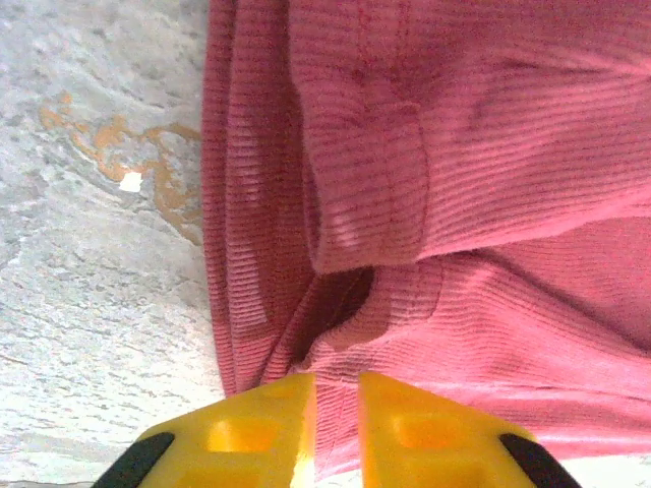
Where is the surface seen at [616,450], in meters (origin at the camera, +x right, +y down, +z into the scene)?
(0.110, 0.079, 0.152)

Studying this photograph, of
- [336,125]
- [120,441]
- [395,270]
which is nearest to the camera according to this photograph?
[336,125]

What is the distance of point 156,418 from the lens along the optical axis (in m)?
0.124

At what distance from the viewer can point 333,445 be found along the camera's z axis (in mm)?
120

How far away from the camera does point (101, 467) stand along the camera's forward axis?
13.6cm

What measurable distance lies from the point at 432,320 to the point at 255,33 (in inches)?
2.70

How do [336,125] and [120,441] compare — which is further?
[120,441]

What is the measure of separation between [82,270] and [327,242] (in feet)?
0.201

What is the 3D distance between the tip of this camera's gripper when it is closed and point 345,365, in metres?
0.008

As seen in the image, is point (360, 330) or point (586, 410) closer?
point (360, 330)

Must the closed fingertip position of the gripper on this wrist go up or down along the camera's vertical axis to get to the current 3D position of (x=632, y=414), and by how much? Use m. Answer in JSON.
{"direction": "down", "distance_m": 0.025}

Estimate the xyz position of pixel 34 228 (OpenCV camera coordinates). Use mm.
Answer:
(-60, -3, 80)

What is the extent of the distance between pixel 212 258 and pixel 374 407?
0.149 ft

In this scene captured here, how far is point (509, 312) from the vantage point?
98 millimetres

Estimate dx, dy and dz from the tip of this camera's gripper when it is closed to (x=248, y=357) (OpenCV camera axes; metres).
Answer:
(-0.021, -0.007, 0.005)

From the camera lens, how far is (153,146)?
74 mm

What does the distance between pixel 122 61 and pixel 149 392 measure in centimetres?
9.2

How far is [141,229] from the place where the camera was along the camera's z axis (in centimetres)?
8.4

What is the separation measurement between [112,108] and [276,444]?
6.3 cm

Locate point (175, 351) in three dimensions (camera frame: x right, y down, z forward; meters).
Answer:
(-0.042, 0.029, 0.107)

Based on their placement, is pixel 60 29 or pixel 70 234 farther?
pixel 70 234

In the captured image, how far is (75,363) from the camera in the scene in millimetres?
105

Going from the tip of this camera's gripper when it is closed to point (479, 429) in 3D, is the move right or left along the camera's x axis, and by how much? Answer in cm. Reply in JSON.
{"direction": "right", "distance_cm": 2.3}

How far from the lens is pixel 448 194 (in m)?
0.063

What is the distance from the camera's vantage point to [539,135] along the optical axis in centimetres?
6.5

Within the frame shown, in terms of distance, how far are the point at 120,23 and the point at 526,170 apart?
0.070 m

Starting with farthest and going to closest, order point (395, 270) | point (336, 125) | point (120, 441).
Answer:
point (120, 441), point (395, 270), point (336, 125)
